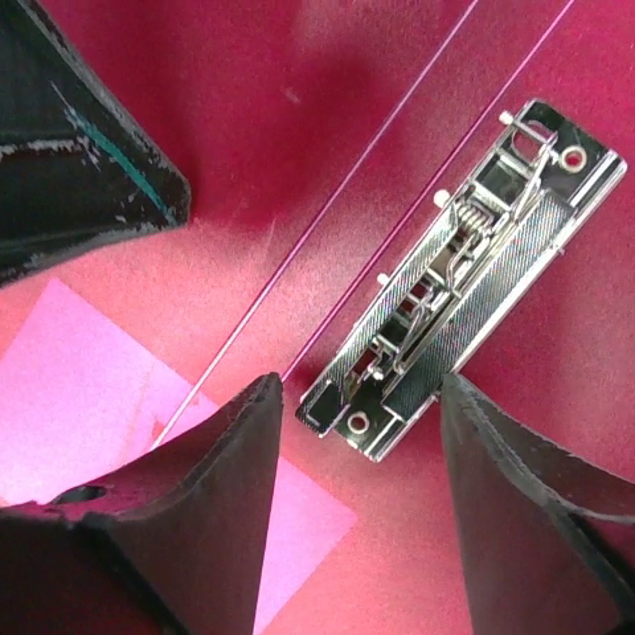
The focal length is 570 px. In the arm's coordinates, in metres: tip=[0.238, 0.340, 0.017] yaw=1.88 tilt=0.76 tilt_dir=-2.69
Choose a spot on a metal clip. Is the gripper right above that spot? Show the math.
Metal clip: at (544, 177)
Going straight down, the gripper lands at: (362, 381)
Gap right in the picture: about 0.044 m
Gap up in the picture: about 0.052 m
Picture right, in the arm's axes = (cos(yaw), sin(yaw)) = (cos(1.88), sin(1.88)) = (-0.304, 0.953)
Picture up, in the arm's axes = (-sin(yaw), cos(yaw)) = (-0.953, -0.304)
Move = gap right * picture right + gap up * picture up = 0.044 * (-0.304, 0.953) + 0.052 * (-0.953, -0.304) = (-0.063, 0.026) m
New position = tip + move = (0.238, 0.340) + (-0.063, 0.026) = (0.175, 0.366) m
Length of the move = sqrt((-0.063)^2 + 0.026^2) = 0.068 m
Lined up (within 0.02 m)? 0.068 >= 0.02, so no
